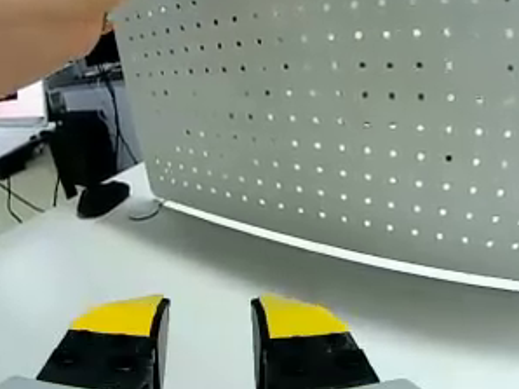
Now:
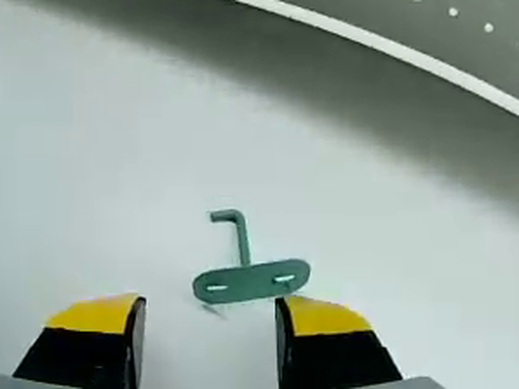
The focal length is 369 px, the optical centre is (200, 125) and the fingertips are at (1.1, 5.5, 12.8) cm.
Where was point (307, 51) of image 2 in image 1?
[353, 281]
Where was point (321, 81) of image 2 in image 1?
[360, 301]
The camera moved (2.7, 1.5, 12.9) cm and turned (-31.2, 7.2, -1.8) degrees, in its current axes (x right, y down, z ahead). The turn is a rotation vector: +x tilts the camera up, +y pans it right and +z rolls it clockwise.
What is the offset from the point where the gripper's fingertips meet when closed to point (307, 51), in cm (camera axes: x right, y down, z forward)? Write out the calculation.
Same point in image 1: (353, 281)
Lens distortion: too large to triangulate
Depth ≈ 24.0 cm
Right of the camera ≈ 7.3 cm
Down from the camera ≈ -5.0 cm
From the fingertips = (right, down, depth) − fingertips = (7.3, -5.0, 24.0) − (1.1, 5.5, 12.8) = (6.2, -10.5, 11.2) cm
Is that point where the fingertips would close? no
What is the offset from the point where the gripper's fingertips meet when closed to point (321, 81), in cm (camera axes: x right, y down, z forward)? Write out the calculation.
Same point in image 1: (360, 301)
Lens distortion: too large to triangulate
Depth ≈ 21.9 cm
Right of the camera ≈ 7.5 cm
Down from the camera ≈ -2.7 cm
From the fingertips = (right, down, depth) − fingertips = (7.5, -2.7, 21.9) − (1.1, 5.5, 12.8) = (6.4, -8.2, 9.1) cm
Is that point where the fingertips would close? no
